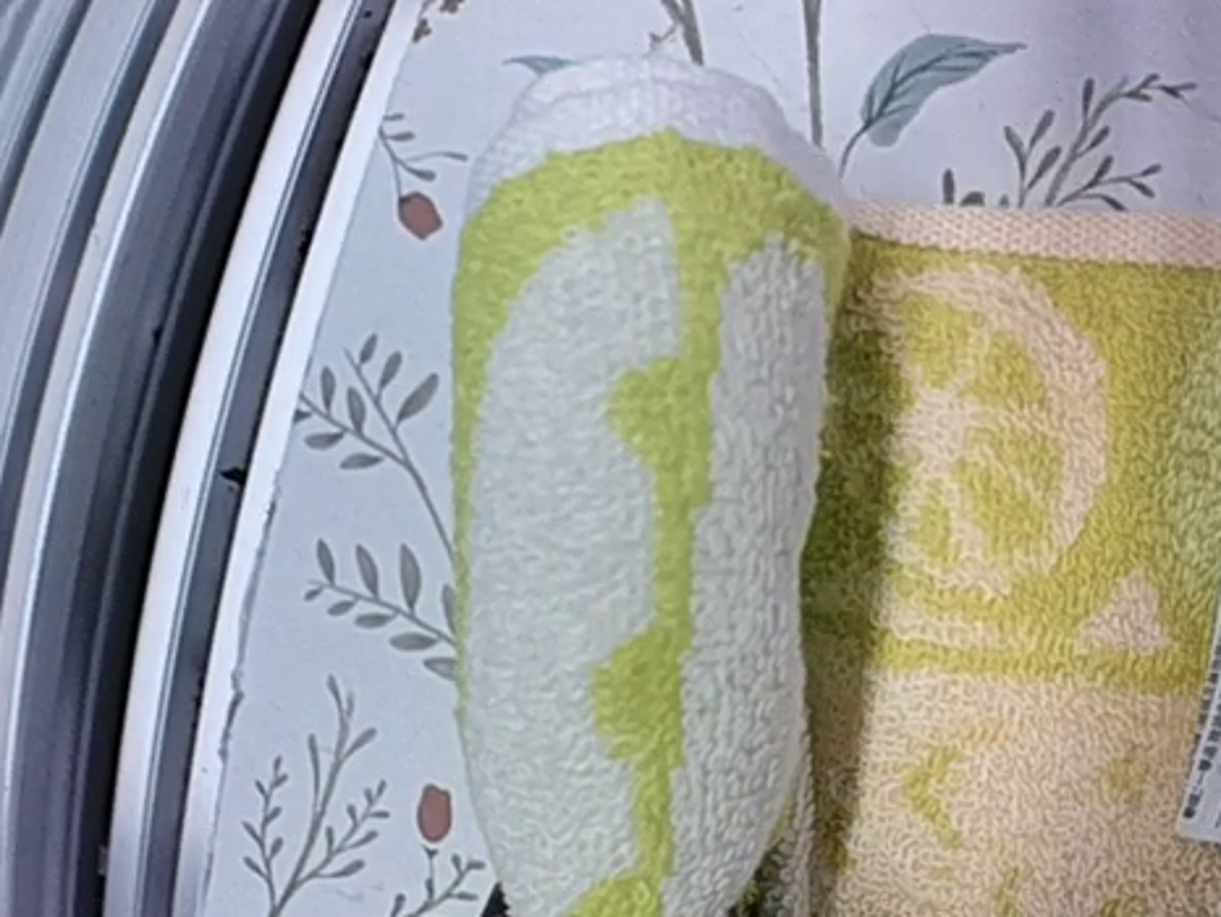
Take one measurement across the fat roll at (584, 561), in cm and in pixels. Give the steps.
Physical span ≈ 3.1 cm
Endpoints: (457, 553), (800, 577)
Apparent span = √((800 - 457)² + (577 - 553)²) = 344 px
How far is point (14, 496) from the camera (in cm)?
14.5
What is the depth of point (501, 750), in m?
0.074
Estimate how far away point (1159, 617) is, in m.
0.085
